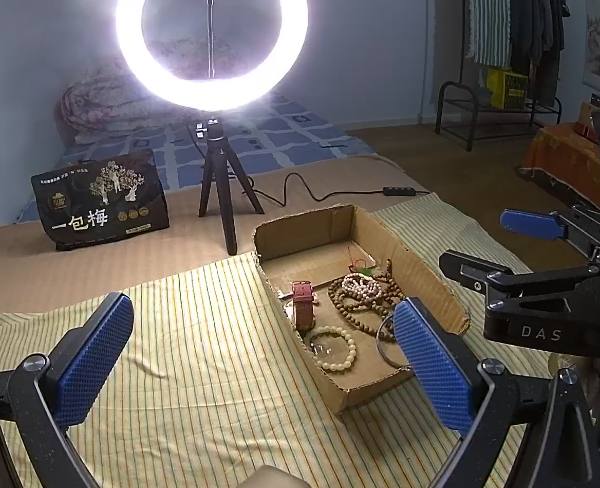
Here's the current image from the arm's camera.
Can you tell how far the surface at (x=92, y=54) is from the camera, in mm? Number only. 988
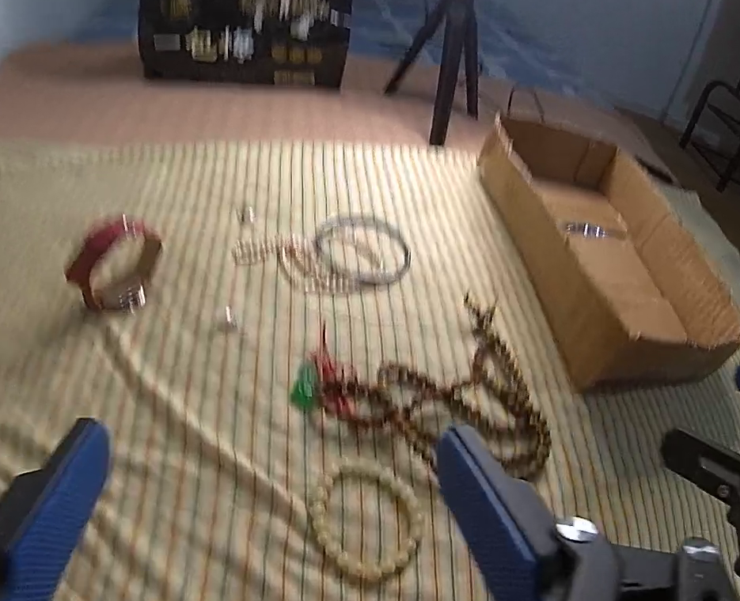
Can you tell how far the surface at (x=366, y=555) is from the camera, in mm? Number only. 215
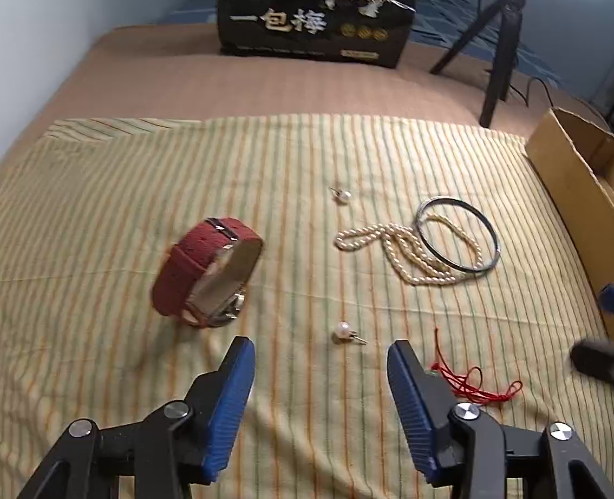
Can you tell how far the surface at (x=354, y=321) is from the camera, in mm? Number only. 182
